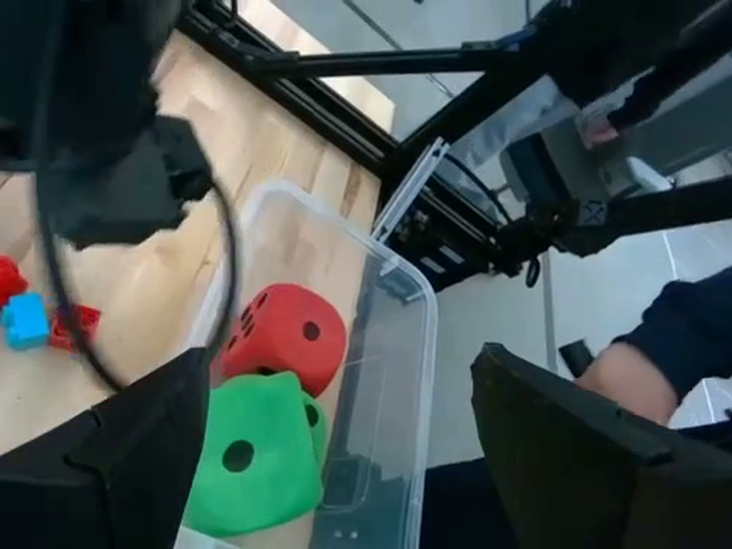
Q: What's the minimum gripper opening that fits around the blue block seen at [23, 319] (mm)?
A: 30 mm
Q: Please tell me the depth of the green die seen at [256, 487] as seen from the camera. Answer in mm.
A: 269 mm
